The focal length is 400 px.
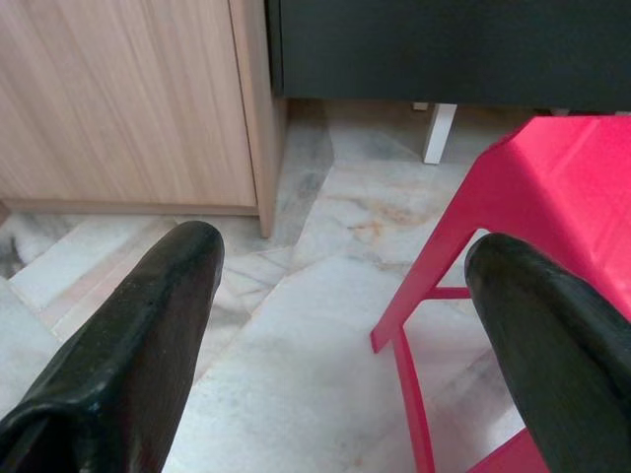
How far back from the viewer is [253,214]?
0.799 metres

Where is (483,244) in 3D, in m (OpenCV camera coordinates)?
(0.041, 0.003, 0.098)

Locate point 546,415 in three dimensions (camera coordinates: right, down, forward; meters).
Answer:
(0.043, 0.034, 0.074)

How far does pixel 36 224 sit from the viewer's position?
2.731 feet

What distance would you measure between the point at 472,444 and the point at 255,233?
541 millimetres

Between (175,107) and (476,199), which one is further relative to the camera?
(175,107)

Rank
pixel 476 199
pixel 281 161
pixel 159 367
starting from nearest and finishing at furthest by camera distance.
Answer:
pixel 159 367 → pixel 476 199 → pixel 281 161

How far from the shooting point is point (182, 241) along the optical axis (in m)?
0.089

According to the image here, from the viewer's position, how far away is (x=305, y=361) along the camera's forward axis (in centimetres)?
66.1

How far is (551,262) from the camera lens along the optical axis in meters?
0.080

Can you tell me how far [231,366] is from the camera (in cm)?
65.1

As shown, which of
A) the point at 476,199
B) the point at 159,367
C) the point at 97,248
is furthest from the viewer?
the point at 97,248

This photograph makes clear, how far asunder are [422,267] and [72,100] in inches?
22.04

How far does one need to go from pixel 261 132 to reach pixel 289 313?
0.320 m

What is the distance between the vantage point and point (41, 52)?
53.8 cm

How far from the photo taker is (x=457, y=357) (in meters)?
0.669

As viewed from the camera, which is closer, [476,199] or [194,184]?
[476,199]

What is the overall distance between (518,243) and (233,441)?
1.958ft

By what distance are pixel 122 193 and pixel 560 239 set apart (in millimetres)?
716

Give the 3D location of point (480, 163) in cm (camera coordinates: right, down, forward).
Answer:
(14.5, -6.4, 35.2)

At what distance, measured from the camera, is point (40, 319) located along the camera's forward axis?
693mm

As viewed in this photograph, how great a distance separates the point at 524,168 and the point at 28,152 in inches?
29.54

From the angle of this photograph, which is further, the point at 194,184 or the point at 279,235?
the point at 279,235
